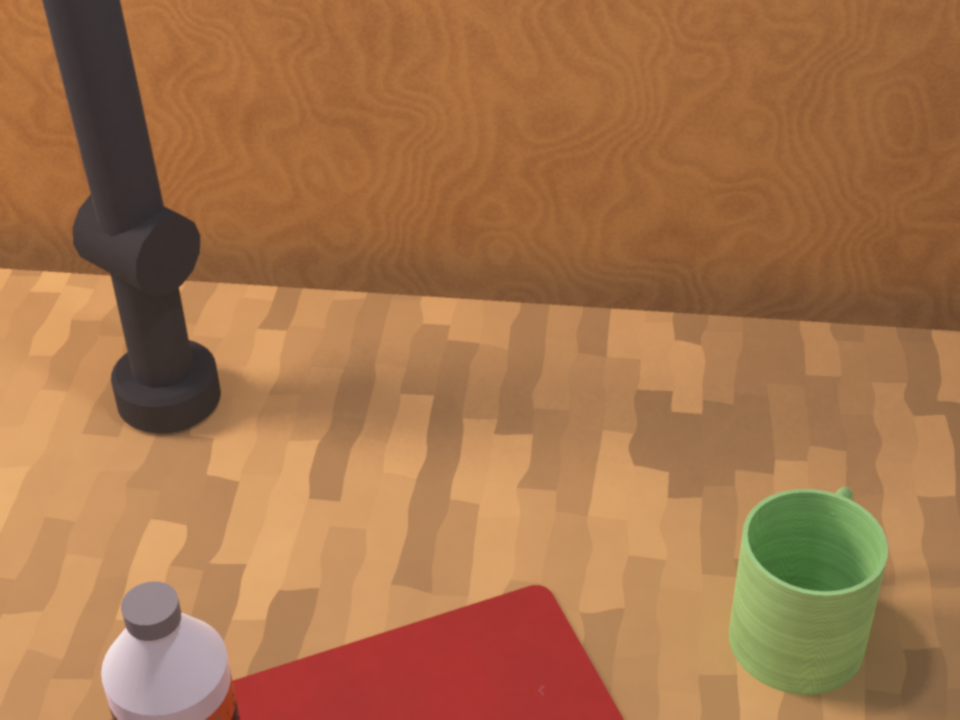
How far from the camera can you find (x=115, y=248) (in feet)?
3.434

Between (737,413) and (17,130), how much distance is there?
63.5cm

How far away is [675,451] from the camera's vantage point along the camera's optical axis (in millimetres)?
1128

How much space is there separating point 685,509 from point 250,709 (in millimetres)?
337

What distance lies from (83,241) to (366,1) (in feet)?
0.920

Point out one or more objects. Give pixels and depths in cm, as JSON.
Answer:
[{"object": "mug", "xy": [800, 621], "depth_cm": 91.6}]

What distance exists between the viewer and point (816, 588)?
1015 mm

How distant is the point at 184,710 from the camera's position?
2.673 ft

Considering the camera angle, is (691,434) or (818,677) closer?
(818,677)

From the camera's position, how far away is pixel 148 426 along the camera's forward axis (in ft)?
3.749

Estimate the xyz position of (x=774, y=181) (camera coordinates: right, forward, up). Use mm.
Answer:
(233, 1206, 142)

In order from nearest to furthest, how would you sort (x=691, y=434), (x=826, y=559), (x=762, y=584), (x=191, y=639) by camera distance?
(x=191, y=639) < (x=762, y=584) < (x=826, y=559) < (x=691, y=434)

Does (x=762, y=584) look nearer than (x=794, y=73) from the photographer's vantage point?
Yes

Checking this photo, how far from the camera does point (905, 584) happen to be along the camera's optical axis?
1.027m

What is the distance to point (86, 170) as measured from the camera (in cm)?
102.0

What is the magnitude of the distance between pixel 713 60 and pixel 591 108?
0.102 meters

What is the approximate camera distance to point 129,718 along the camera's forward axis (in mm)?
819

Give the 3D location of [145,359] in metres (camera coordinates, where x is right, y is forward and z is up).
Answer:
(-0.246, 1.120, 0.000)
